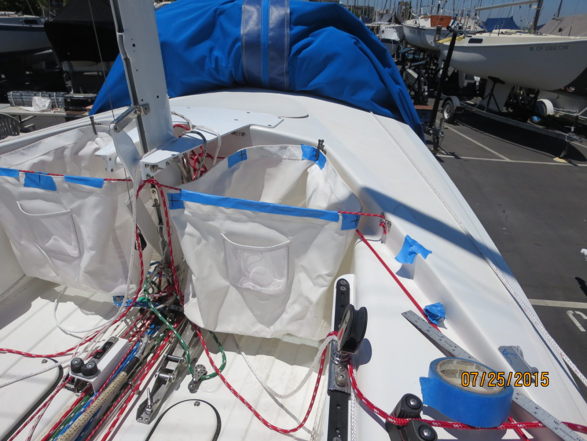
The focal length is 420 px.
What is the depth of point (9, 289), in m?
1.218
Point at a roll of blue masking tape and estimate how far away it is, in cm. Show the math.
Location: (465, 397)
Edge pixels: (420, 377), (509, 414)
Span in the image = √((509 − 420)² + (414 − 377)²) = 96 px
True span ≈ 12.6 cm
Distance from the camera = focal length × true span / span in the image = 420 × 12.6 / 96 = 55.1 cm
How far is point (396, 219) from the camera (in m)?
0.927
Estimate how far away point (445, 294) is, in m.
0.761
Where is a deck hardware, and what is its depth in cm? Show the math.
Location: (165, 377)
Edge pixels: (143, 423), (190, 326)
Span in the image = √((190 − 143)² + (423 − 326)²) = 108 px
True span ≈ 25.4 cm
Distance from the camera = focal length × true span / span in the image = 420 × 25.4 / 108 = 98.8 cm
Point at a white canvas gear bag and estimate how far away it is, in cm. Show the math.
Location: (264, 240)
Edge pixels: (232, 332), (297, 145)
Span in the image = √((297 − 232)² + (332 − 145)²) = 198 px
True span ≈ 44.4 cm
Distance from the camera = focal length × true span / span in the image = 420 × 44.4 / 198 = 94.2 cm
